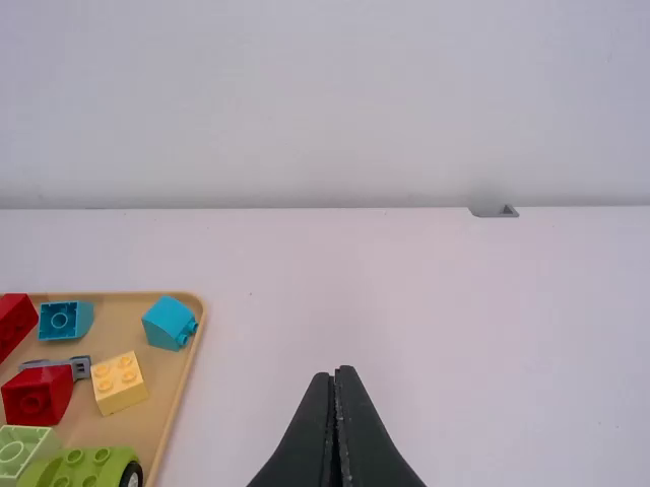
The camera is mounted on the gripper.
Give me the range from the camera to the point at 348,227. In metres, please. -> Roughly 0.518 m.
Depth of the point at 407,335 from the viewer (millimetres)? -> The point at 407,335 sits about 360 mm away.
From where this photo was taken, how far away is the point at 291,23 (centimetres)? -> Depth: 46.6 cm.
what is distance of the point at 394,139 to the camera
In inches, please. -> The point at 394,139 sits about 21.6 in away.
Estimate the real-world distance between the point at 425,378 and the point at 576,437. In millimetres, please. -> The distance is about 111 mm.
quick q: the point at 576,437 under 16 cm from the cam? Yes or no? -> no
